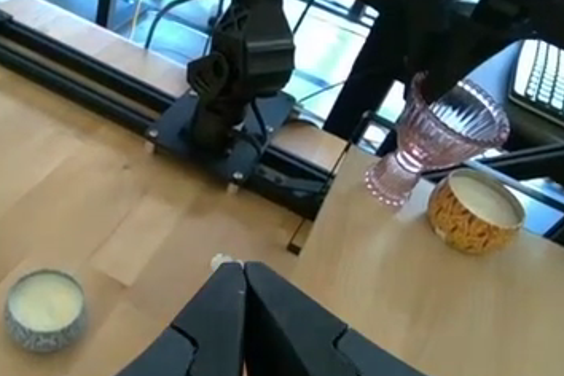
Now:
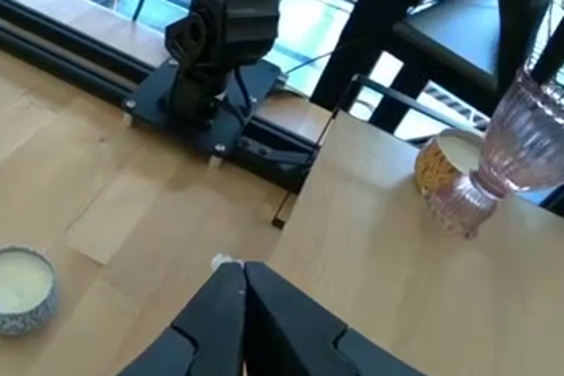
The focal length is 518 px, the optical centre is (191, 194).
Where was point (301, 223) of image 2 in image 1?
[316, 251]
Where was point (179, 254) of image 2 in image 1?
[199, 277]
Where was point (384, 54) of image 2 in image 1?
[396, 84]
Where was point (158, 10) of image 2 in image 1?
[173, 33]
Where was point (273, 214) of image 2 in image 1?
[288, 239]
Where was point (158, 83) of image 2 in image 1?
[179, 114]
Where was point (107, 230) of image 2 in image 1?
[131, 253]
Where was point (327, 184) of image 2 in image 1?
[339, 214]
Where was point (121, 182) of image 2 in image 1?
[144, 208]
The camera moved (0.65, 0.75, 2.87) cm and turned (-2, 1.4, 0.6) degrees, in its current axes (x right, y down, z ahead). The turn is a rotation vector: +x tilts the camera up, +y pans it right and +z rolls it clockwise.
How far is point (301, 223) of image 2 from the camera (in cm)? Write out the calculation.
In image 1: (316, 251)
Lens distortion: small
Corrected for the turn = (316, 251) rotated by (2, -1.4, -0.6) degrees = (303, 231)
Disparity in y = 231 - 223 = 8 px, too small to triangulate
Depth: about 31.6 cm
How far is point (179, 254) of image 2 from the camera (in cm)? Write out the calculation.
In image 1: (199, 277)
Lens distortion: small
Corrected for the turn = (199, 277) rotated by (2, -1.4, -0.6) degrees = (187, 259)
Disparity in x = 187 - 179 = 8 px, too small to triangulate
Depth: about 46.3 cm
